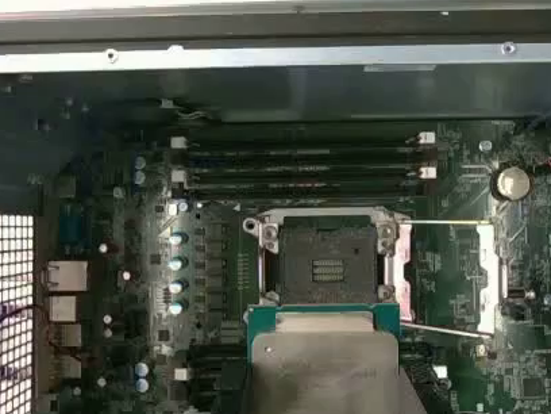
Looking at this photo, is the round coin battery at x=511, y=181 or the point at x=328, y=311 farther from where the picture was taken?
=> the round coin battery at x=511, y=181
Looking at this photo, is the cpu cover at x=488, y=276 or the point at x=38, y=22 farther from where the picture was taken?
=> the cpu cover at x=488, y=276
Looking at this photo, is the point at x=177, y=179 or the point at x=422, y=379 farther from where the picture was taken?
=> the point at x=177, y=179
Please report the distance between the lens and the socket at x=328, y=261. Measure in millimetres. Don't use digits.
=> three hundred twenty-five millimetres
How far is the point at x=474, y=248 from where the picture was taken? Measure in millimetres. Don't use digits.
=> three hundred twenty-four millimetres
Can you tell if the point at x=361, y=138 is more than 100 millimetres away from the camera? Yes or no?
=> yes
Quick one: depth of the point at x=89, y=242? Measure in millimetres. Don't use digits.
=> three hundred thirty-four millimetres
